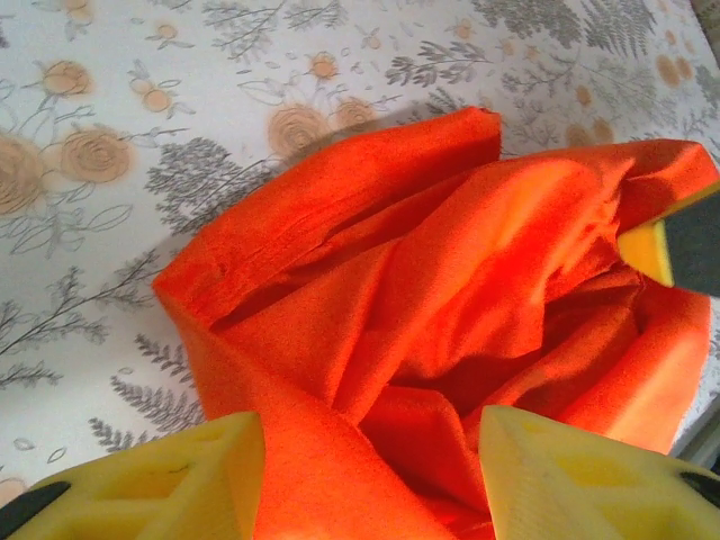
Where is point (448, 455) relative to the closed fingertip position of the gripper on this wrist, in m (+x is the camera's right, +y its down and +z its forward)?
(0.035, 0.045, 0.095)

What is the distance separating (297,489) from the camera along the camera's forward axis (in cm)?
14.3

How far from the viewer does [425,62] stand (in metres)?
0.32

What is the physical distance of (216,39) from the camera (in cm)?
24.4

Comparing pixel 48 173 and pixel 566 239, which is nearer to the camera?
pixel 48 173

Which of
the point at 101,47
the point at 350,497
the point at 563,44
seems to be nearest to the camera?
the point at 350,497

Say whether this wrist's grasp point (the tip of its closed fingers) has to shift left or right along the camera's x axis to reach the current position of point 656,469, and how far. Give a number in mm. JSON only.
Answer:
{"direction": "right", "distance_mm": 41}

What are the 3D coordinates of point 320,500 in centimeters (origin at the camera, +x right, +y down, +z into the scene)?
(-1.4, 7.5, 14.3)

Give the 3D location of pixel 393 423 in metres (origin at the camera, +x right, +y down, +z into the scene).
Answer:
(0.014, 0.072, 0.205)

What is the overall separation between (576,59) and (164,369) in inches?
17.05

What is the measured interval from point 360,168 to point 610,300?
167 millimetres

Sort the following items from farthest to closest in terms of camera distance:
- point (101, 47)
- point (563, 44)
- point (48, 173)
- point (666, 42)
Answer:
point (666, 42), point (563, 44), point (101, 47), point (48, 173)

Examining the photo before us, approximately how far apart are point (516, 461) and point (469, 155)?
0.24 meters

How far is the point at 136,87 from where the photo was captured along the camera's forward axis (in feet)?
0.72

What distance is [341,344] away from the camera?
7.67 inches

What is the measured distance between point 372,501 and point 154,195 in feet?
0.55

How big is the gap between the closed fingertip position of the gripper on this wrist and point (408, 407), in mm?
113

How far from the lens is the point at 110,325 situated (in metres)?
0.19

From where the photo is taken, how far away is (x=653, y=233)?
0.717 ft

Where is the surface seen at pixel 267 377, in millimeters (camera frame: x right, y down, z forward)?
(-36, 39, 162)

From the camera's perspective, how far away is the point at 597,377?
227mm

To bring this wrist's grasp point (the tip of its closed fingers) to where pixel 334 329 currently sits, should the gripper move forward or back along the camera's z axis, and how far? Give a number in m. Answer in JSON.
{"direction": "forward", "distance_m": 0.106}

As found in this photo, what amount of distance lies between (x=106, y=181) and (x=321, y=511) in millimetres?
172

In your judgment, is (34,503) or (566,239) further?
(566,239)

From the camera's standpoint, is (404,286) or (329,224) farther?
(329,224)

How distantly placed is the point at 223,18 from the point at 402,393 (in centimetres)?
22.9

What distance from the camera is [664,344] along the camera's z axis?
23.8 centimetres
